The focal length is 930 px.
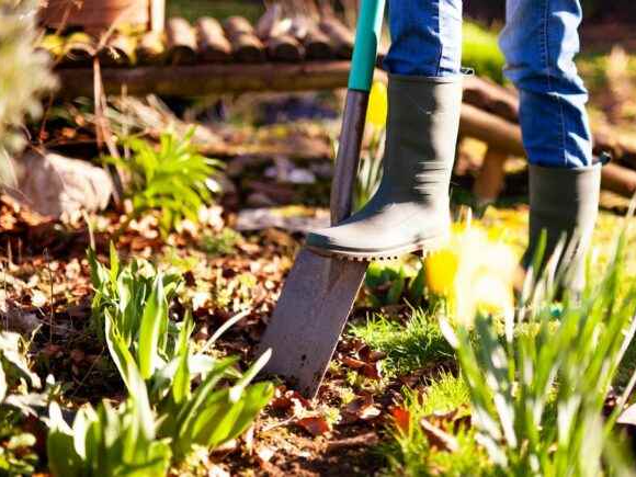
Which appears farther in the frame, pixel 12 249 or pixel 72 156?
pixel 72 156

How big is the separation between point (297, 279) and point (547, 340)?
0.86 meters

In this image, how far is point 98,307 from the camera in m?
2.18

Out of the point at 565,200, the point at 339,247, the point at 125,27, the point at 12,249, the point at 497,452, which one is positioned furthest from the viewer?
the point at 125,27

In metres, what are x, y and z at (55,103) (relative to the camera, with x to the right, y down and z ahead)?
(-1.03, -0.53, 3.66)

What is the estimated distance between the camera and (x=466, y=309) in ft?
8.10

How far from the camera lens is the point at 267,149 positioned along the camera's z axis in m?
4.70

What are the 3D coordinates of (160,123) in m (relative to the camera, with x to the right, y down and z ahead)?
(-0.71, -0.52, 4.18)

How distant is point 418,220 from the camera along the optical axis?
2.31 metres

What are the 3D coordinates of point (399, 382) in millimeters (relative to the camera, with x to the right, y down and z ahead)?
(198, 349, 2248)

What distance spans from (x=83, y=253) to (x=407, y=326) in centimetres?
117

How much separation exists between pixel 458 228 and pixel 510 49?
21.4 inches

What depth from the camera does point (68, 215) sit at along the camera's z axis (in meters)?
3.33

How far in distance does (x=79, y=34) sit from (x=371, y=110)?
111 cm

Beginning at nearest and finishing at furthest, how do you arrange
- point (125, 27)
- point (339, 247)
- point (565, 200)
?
1. point (339, 247)
2. point (565, 200)
3. point (125, 27)

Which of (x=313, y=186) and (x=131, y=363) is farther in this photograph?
(x=313, y=186)

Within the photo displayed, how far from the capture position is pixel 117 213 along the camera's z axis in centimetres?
350

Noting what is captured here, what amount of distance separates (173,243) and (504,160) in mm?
1644

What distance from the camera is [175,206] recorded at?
129 inches

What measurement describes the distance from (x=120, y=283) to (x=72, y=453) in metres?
0.50

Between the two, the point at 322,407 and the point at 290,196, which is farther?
the point at 290,196

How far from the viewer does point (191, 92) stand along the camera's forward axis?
148 inches

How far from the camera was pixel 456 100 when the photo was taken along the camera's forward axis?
2355 millimetres
